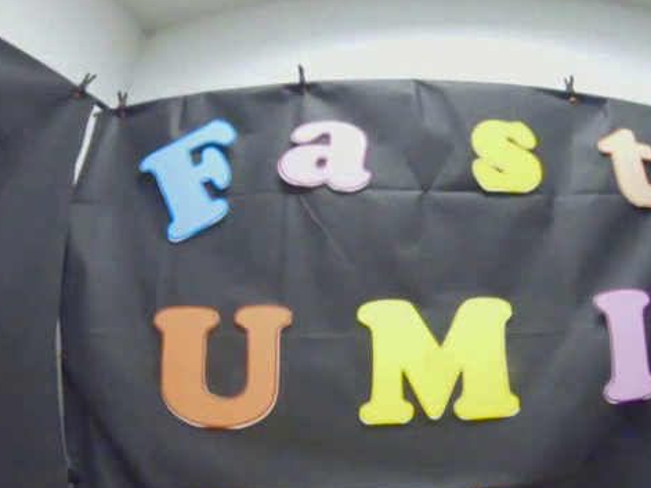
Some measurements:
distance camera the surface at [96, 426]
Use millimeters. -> Depth: 980 millimeters.
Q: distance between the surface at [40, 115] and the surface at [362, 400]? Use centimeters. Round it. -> Straight line: 132 centimeters.
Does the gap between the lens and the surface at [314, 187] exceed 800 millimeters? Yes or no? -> yes
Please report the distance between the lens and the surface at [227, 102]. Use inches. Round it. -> 54 inches from the camera.
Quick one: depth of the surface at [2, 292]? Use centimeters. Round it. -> Maybe 92 centimeters.
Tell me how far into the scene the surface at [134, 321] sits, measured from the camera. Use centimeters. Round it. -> Roughly 110 centimeters from the viewpoint.
